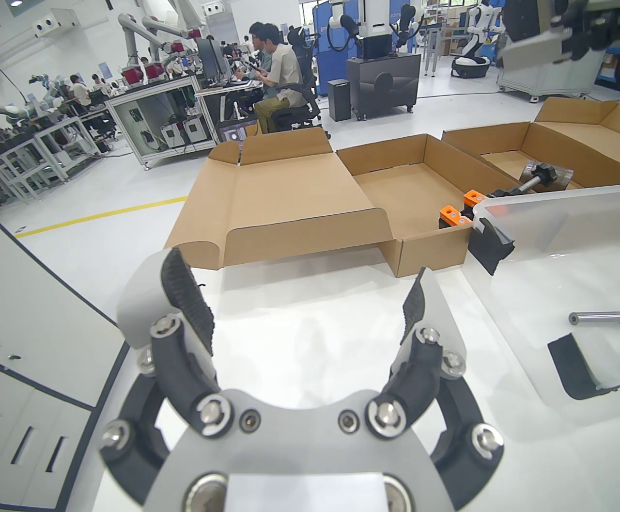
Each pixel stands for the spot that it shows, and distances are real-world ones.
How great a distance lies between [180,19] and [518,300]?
651.4 centimetres

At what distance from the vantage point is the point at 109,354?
105.4cm

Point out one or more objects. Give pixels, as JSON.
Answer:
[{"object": "clear plastic bin", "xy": [557, 233]}, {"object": "metal rod", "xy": [593, 317]}]

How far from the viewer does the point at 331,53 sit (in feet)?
11.275

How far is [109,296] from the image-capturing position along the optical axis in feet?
4.809

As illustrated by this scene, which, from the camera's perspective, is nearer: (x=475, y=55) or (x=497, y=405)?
(x=497, y=405)

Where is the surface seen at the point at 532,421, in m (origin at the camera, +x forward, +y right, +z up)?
(0.183, 0.207, -0.144)

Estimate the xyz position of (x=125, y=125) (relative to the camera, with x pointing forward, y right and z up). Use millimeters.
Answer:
(2805, -2214, 1701)

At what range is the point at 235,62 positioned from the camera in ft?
9.967

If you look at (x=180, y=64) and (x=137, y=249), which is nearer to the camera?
(x=137, y=249)

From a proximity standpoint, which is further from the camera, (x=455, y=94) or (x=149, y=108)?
(x=455, y=94)

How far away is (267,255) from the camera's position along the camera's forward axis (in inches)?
10.20

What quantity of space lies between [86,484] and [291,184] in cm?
152.3

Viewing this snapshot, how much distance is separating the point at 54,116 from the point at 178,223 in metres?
5.785

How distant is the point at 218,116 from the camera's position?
8.815 ft

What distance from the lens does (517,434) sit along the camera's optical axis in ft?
0.590

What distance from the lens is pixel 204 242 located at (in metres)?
0.267

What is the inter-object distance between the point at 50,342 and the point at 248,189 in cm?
95.0
